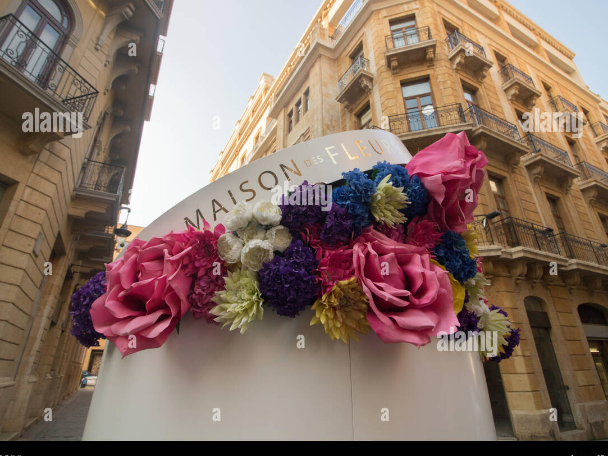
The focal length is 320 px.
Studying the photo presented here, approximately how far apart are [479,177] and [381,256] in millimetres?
621

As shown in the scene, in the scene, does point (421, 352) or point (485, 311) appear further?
point (485, 311)

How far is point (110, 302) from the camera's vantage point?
104 cm

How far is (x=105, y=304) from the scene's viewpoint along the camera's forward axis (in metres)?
1.08

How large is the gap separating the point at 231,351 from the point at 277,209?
1.66 ft

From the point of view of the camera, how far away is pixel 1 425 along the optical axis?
5352 mm

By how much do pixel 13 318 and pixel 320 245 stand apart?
720 centimetres

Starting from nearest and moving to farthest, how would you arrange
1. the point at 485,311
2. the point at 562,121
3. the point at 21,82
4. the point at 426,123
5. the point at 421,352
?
the point at 421,352 < the point at 485,311 < the point at 21,82 < the point at 426,123 < the point at 562,121

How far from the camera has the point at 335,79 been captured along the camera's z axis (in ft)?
50.5

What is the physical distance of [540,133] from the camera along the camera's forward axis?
14215 millimetres

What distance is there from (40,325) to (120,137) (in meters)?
8.73

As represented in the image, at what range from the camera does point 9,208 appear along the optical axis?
18.9ft

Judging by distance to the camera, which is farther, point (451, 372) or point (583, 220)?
point (583, 220)

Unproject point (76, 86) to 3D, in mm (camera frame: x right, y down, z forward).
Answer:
(-5208, -3248, 7210)

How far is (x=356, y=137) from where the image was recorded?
1.47 metres

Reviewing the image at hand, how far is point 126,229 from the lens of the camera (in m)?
10.1

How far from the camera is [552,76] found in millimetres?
17401

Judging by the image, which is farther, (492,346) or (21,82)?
(21,82)

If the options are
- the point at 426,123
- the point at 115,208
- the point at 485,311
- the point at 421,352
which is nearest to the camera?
the point at 421,352

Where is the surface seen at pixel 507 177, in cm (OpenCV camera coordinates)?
(728, -180, 1146)

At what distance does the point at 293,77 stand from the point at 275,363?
1825 centimetres

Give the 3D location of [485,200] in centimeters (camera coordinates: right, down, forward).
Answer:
(586, -88, 1035)

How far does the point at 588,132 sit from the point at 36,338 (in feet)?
81.7
